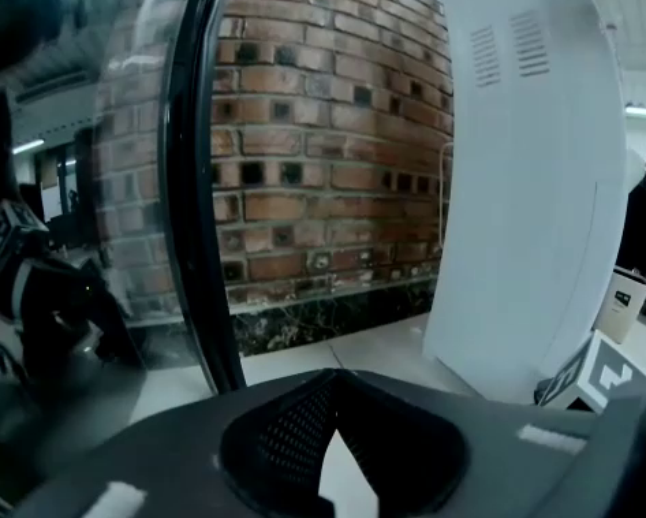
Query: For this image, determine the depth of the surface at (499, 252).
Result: approximately 25.8 centimeters
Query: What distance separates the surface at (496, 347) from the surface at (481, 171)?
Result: approximately 29.2 centimeters
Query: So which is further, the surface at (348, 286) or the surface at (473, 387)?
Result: the surface at (348, 286)
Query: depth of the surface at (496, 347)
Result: approximately 26.2 centimeters
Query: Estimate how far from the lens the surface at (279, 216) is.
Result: approximately 39.5 centimeters
